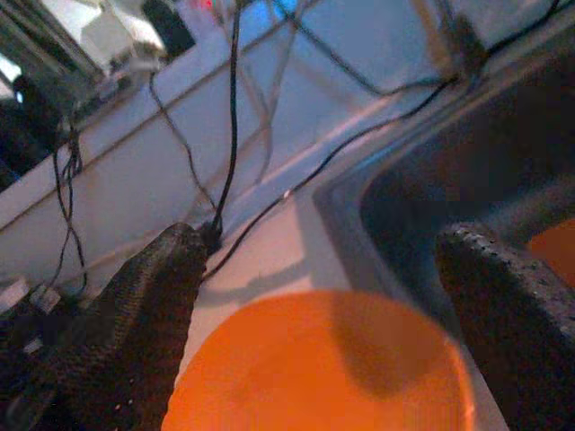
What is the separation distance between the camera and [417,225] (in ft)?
1.545

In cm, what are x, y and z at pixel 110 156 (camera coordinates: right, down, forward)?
(-24.9, -8.2, 50.8)

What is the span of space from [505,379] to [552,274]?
23 mm

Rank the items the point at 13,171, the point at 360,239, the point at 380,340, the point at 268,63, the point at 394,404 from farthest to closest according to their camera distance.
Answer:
the point at 13,171, the point at 268,63, the point at 360,239, the point at 380,340, the point at 394,404

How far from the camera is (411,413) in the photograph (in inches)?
7.31

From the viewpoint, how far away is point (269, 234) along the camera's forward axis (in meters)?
0.485

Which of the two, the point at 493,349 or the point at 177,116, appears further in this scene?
the point at 177,116

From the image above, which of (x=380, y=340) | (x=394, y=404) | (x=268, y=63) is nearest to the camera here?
(x=394, y=404)

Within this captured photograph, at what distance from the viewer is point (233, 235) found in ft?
1.813

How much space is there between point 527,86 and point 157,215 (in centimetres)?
52.5

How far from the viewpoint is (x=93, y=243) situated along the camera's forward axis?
56.5cm

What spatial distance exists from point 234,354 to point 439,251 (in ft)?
0.827

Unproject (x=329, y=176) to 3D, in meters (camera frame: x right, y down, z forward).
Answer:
(0.056, -0.056, 0.518)

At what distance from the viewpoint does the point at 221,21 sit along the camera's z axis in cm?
45.9

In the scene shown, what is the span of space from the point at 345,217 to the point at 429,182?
13.8 cm

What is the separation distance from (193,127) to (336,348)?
0.365 metres

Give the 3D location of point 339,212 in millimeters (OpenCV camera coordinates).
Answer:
(58, -4, 430)

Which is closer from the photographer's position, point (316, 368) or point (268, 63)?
point (316, 368)

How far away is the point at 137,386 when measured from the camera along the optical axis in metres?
0.065

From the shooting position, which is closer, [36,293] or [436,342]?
[436,342]

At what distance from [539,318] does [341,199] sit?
15.42 inches

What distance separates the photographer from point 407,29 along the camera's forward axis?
0.481 m

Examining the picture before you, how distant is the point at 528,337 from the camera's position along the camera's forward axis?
6.4 centimetres
